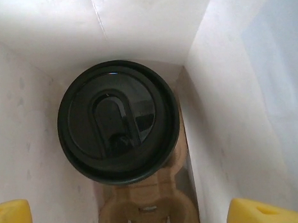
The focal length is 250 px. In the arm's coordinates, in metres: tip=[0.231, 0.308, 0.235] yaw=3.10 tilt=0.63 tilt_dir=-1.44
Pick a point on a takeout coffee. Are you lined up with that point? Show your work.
Takeout coffee: at (118, 120)
Spot straight below the gripper: (148, 176)
Error right in the image ≈ -0.014 m
Error up in the image ≈ 0.044 m
Image right, in the arm's axes = (cos(yaw), sin(yaw)) = (cos(3.10), sin(3.10)) = (-0.999, 0.042)
Image up, in the arm's axes = (-sin(yaw), cos(yaw)) = (-0.042, -0.999)
Move = error right * image right + error up * image up = -0.014 * (-0.999, 0.042) + 0.044 * (-0.042, -0.999) = (0.012, -0.045) m
New position = tip + move = (0.231, 0.308) + (0.012, -0.045) = (0.243, 0.263) m
Distance to move = sqrt(0.012^2 + (-0.045)^2) = 0.047 m
Lined up (within 0.02 m)? 0.047 >= 0.02, so no
